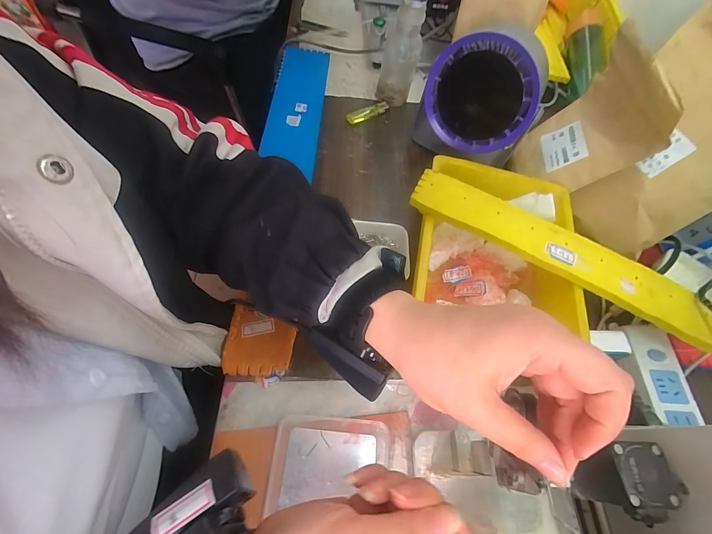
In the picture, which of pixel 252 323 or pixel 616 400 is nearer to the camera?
pixel 616 400

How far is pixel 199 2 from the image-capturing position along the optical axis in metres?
0.658

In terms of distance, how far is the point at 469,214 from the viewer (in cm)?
37.1

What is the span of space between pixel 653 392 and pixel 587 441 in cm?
27.7

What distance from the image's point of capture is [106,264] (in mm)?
179

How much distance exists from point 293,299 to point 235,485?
11.7 cm

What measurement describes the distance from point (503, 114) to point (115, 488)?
686 mm

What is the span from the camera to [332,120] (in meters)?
0.549

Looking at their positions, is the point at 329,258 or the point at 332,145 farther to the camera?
the point at 332,145

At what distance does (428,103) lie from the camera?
480mm

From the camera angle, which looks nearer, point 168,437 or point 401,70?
point 168,437

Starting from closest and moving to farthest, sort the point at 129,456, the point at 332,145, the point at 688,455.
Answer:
the point at 688,455 → the point at 129,456 → the point at 332,145

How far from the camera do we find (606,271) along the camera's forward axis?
352 mm

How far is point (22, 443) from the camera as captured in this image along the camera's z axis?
176 mm

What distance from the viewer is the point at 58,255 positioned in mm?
164

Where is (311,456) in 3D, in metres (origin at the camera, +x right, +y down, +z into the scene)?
(-0.043, 0.179, 0.310)

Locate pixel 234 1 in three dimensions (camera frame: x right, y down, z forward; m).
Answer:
(-0.260, -0.570, 0.700)

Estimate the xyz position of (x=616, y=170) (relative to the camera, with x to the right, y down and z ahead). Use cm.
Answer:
(31.0, -11.5, 38.7)

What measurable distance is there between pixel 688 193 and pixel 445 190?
275mm

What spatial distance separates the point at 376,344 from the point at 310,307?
0.169 ft

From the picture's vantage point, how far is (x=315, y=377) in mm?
349

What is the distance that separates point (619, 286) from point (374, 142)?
390 mm

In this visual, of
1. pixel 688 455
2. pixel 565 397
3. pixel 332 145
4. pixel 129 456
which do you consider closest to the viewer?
pixel 565 397
